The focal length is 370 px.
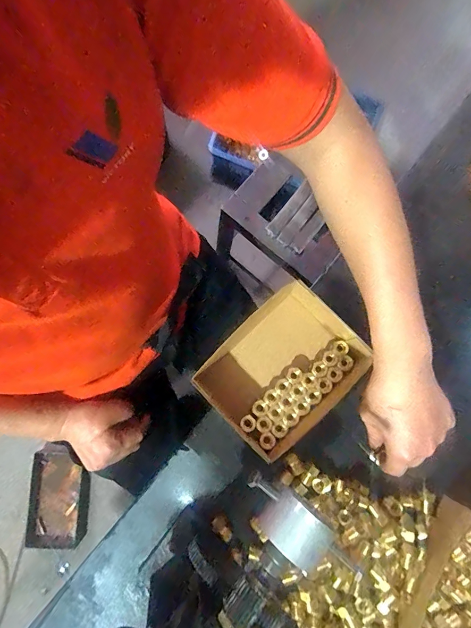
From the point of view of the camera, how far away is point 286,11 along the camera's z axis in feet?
0.780

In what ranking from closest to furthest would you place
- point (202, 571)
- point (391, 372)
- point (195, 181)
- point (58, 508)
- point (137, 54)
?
point (137, 54) → point (202, 571) → point (391, 372) → point (58, 508) → point (195, 181)

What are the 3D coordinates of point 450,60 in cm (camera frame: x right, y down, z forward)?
(81.5, -96.4, 140.2)

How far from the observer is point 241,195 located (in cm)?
69.9

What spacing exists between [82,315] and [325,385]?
0.857ft

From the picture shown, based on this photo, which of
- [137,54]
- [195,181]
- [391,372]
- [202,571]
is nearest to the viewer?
[137,54]

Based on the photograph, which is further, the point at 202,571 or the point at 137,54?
the point at 202,571

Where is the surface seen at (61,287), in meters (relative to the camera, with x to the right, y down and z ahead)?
(-0.125, -0.019, 0.265)

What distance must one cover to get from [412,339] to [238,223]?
1.473 feet

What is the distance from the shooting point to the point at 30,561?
0.908 meters

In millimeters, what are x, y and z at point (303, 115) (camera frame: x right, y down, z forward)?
(50, -145, 268)

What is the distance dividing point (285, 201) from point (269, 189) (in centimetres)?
3.7

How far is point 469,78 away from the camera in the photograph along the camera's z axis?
1.384m

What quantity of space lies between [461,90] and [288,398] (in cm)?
164.8

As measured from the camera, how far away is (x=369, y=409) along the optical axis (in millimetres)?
352

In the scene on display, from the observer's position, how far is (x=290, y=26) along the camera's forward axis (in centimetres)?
23.8

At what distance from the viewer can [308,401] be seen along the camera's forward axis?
40.5cm

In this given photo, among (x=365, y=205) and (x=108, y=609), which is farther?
(x=108, y=609)

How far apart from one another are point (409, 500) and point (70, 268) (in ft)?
1.344

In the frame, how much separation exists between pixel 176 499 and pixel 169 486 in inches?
0.60

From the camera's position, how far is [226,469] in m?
0.408

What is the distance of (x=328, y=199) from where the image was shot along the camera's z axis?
32.0 cm

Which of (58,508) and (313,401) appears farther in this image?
(58,508)
